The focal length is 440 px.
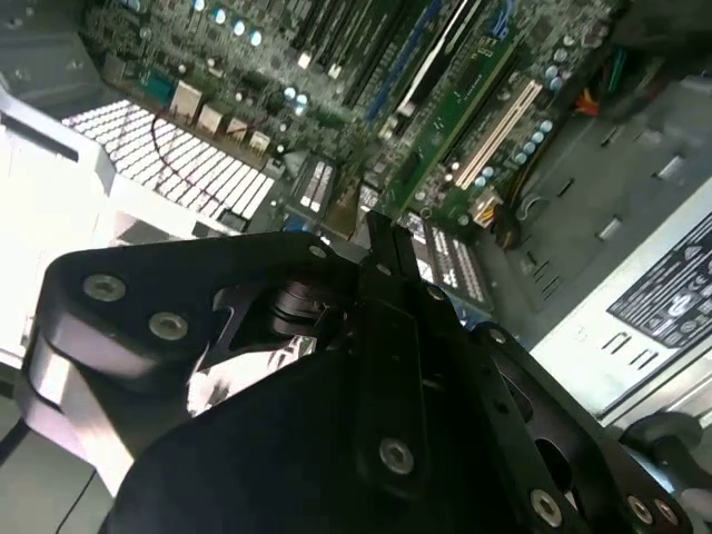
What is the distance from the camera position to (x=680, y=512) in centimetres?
8.5

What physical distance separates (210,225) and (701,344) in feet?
0.839

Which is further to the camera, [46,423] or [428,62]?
[428,62]

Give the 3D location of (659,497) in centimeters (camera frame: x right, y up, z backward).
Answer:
(6.0, -4.6, -8.6)

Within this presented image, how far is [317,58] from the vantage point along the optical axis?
0.990ft

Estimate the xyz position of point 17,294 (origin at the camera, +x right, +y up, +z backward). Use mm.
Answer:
(-348, -32, -450)

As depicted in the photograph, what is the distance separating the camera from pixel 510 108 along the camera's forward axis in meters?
0.301

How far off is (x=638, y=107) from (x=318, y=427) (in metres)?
0.267

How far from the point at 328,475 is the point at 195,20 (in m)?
0.323

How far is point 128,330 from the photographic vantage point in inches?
2.70

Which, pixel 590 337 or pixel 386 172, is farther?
pixel 386 172

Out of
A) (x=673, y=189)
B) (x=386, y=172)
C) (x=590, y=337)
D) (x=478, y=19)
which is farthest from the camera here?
(x=386, y=172)

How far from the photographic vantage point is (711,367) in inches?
17.14

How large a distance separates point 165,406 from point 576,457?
86 millimetres

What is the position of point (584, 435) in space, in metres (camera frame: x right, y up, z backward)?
(0.051, -0.038, -0.096)

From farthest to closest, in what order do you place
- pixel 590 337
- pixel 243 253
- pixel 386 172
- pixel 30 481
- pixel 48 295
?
pixel 30 481
pixel 386 172
pixel 590 337
pixel 243 253
pixel 48 295

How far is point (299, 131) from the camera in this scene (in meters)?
0.332

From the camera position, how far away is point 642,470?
0.302 feet

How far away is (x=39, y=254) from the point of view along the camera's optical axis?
42.3cm

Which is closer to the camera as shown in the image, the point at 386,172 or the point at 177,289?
the point at 177,289

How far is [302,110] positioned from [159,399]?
0.286m

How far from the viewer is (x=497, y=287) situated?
29.6cm

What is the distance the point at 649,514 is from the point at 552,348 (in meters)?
0.162
